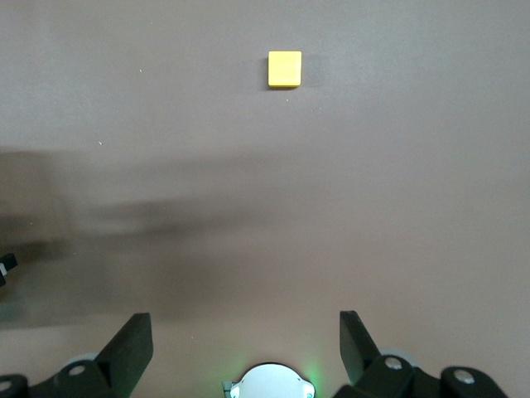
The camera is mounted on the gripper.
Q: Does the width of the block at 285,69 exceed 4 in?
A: No
